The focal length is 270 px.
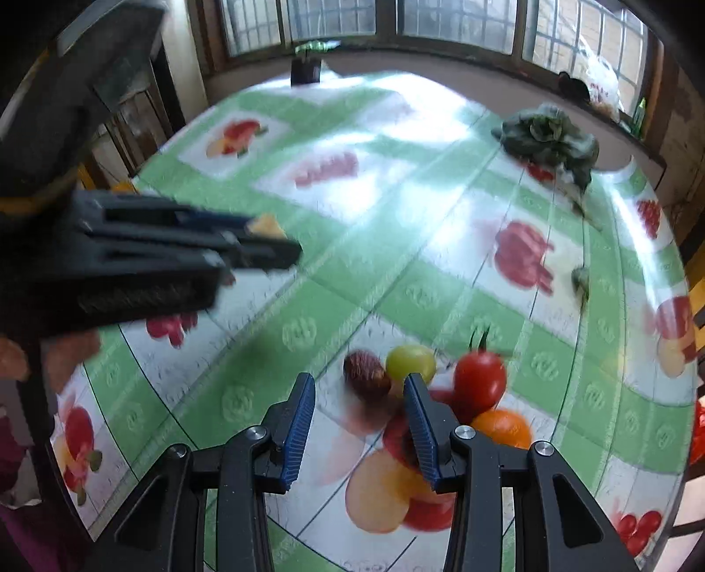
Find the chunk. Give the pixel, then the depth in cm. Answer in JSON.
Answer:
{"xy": [265, 225], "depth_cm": 13.4}

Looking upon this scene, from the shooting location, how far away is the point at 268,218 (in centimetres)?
13.7

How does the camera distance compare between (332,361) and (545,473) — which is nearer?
(545,473)

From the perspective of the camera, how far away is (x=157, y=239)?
0.073m

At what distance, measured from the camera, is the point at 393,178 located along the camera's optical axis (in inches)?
10.03

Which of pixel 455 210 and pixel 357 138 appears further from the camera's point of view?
pixel 357 138

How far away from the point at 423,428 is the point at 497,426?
0.049 metres

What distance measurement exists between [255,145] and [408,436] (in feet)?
1.272

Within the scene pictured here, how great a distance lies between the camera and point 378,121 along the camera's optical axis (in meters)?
0.331

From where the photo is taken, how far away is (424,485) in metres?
0.117

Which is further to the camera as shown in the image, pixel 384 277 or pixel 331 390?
pixel 384 277

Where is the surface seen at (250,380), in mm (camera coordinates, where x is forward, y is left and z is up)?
(151, 62, -41)

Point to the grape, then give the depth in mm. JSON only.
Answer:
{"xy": [411, 362], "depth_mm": 134}

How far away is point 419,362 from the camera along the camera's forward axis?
0.133 m

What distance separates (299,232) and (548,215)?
0.868 feet

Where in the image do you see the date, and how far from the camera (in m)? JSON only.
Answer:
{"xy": [364, 368], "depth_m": 0.139}

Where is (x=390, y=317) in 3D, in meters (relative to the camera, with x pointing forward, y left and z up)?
(0.171, -0.023, -0.003)

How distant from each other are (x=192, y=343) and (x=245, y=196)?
0.171 m

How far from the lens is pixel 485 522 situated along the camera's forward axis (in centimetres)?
4.3

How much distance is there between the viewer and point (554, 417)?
0.417ft
